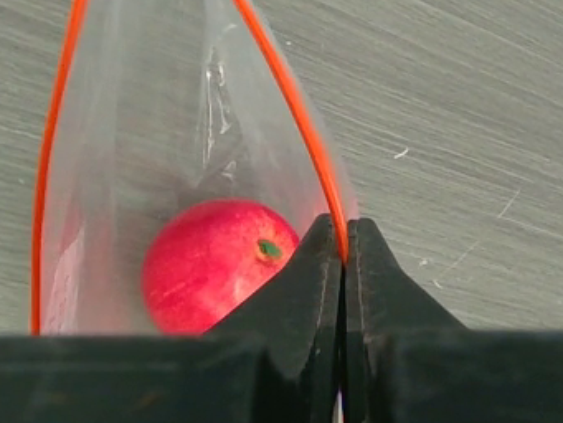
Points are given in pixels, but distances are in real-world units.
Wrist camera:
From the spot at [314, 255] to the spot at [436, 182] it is 32.8 centimeters.
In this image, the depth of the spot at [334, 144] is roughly 40.4 centimeters.
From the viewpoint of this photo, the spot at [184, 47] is 38.1 centimeters away.
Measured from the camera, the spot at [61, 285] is 35.7 centimeters away.
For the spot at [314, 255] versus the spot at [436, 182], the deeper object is the spot at [436, 182].
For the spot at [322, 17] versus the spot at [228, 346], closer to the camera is the spot at [228, 346].
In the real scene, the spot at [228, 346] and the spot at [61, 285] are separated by 33.7 centimeters, point to point.
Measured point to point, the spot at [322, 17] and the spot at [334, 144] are 8.2 centimeters apart.
